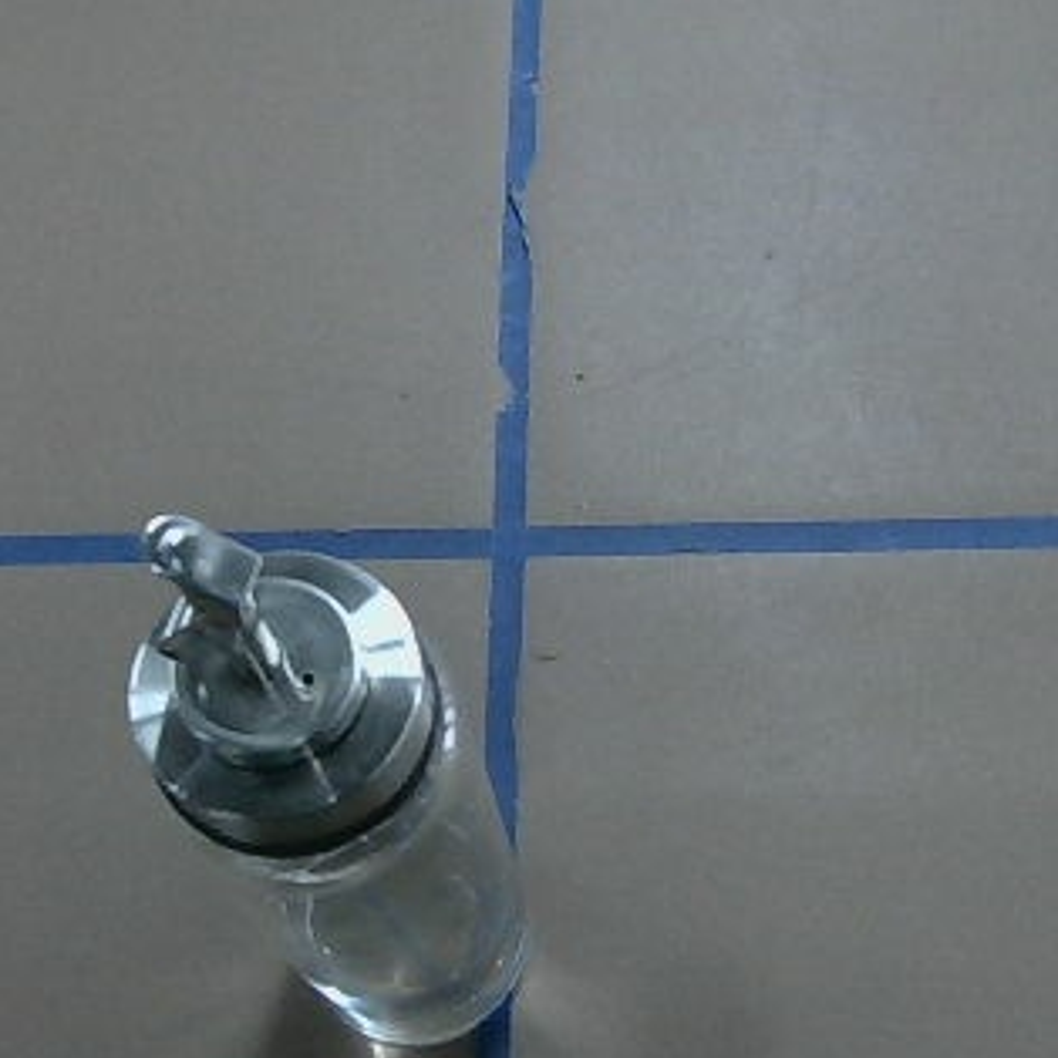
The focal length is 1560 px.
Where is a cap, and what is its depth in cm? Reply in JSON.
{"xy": [277, 699], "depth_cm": 25.9}
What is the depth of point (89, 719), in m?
0.449
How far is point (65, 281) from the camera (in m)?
0.510
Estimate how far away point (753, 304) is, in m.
0.490
